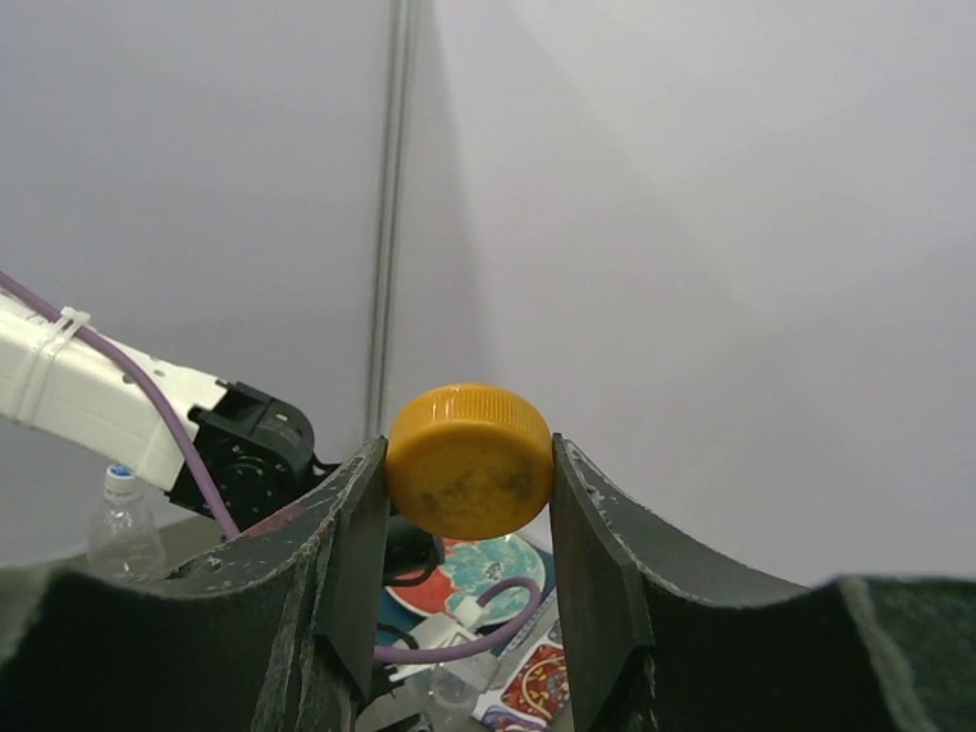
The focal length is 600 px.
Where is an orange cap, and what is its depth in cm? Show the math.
Pixel: (468, 453)
Opposite edges: (386, 462), (552, 462)
Size in pixels = 552 − 386 = 166 px
Real size ≈ 3.6 cm
Distance from the camera = focal length × real size ÷ size in pixels = 600 × 3.6 ÷ 166 = 13.0 cm
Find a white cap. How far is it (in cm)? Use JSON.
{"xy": [116, 484], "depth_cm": 53.8}
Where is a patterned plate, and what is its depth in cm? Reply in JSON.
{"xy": [476, 565], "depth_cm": 80.7}
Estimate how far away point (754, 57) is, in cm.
63.2
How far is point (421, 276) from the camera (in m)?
1.02
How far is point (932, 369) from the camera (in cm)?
57.1
